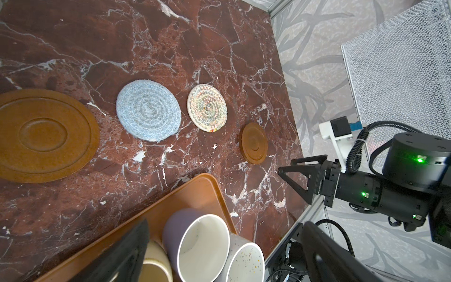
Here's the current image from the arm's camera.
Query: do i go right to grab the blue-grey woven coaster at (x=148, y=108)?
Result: No
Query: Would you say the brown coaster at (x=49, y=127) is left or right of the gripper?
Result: Left
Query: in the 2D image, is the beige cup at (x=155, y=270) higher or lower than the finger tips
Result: Lower
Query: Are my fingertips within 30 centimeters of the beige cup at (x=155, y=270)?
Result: Yes
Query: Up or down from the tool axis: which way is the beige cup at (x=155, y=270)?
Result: Down
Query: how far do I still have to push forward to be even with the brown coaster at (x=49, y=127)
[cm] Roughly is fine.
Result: 13 centimeters
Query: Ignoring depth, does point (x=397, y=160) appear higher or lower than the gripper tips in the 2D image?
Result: Higher
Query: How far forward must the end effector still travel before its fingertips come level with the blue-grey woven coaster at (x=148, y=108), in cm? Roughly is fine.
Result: 22 centimeters
